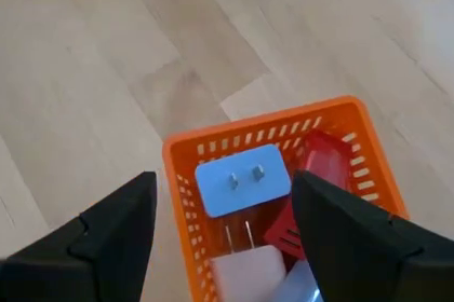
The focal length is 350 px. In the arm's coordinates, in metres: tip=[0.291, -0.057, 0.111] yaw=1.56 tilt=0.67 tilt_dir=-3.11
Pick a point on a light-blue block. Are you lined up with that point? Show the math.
Light-blue block: pixel (226, 198)
Spot straight below the gripper: (221, 207)
Offset right in the image: about 0.002 m
Offset up in the image: about 0.004 m
Image right, in the arm's axes = (cos(yaw), sin(yaw)) = (cos(1.56), sin(1.56)) = (0.011, 1.000)
Image up, in the arm's axes = (-sin(yaw), cos(yaw)) = (-1.000, 0.011)
Move = offset right * image right + offset up * image up = 0.002 * (0.011, 1.000) + 0.004 * (-1.000, 0.011) = (-0.004, 0.002) m
Goal = tip + move = (0.291, -0.057) + (-0.004, 0.002) = (0.287, -0.055) m
Length of the move = sqrt((-0.004)^2 + 0.002^2) = 0.004 m
Lined up (within 0.02 m)? 0.004 < 0.02, so yes
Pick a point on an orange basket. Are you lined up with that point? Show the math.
Orange basket: pixel (337, 117)
Spot straight below the gripper: (221, 207)
Offset right in the image: about 0.066 m
Offset up in the image: about 0.051 m
Image right, in the arm's axes = (cos(yaw), sin(yaw)) = (cos(1.56), sin(1.56)) = (0.011, 1.000)
Image up, in the arm's axes = (-sin(yaw), cos(yaw)) = (-1.000, 0.011)
Move = offset right * image right + offset up * image up = 0.066 * (0.011, 1.000) + 0.051 * (-1.000, 0.011) = (-0.050, 0.067) m
Goal = tip + move = (0.291, -0.057) + (-0.050, 0.067) = (0.241, 0.010) m
Length of the move = sqrt((-0.050)^2 + 0.067^2) = 0.084 m
Lined up (within 0.02 m)? 0.084 >= 0.02, so no
